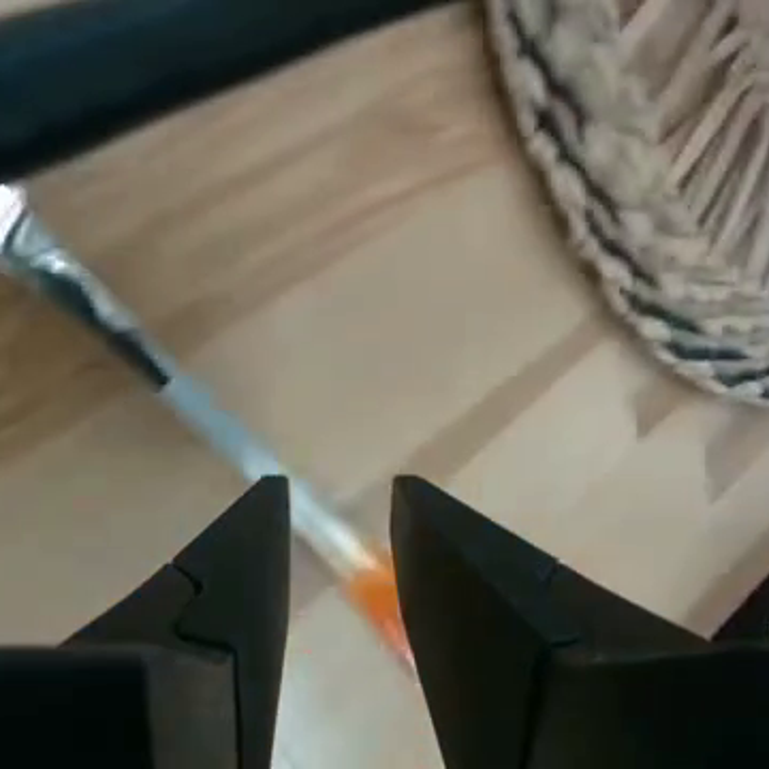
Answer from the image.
L/R of the orange handle near (379, 605) w.r.t. gripper	right
